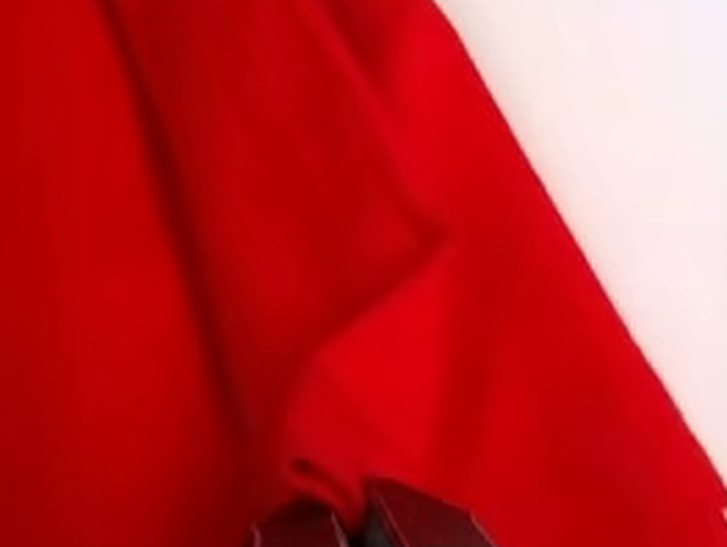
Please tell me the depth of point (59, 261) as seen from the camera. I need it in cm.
About 13.1 cm from the camera.
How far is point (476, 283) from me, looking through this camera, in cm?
Depth: 12.9 cm.
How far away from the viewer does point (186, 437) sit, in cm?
About 12.0 cm.
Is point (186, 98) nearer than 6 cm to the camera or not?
No.
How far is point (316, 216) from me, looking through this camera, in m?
Its depth is about 0.131 m.
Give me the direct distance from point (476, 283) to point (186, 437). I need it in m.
That's roughly 0.038 m.
